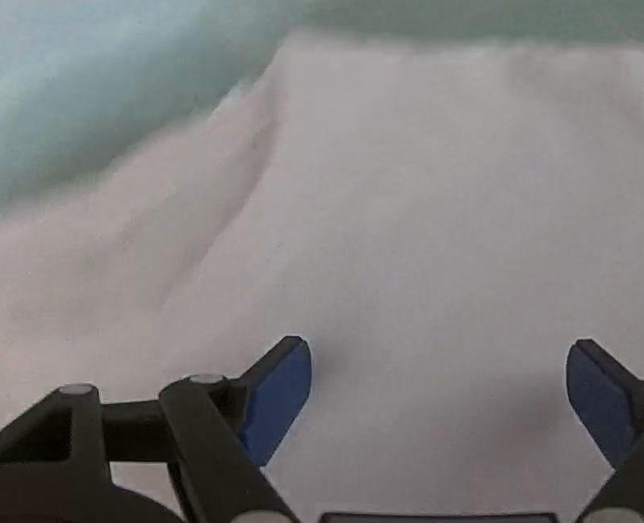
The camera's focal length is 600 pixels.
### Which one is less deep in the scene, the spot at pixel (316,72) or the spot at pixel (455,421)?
the spot at pixel (455,421)

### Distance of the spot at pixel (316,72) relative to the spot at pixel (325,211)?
about 6.1 centimeters

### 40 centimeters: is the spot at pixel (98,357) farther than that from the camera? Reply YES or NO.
NO

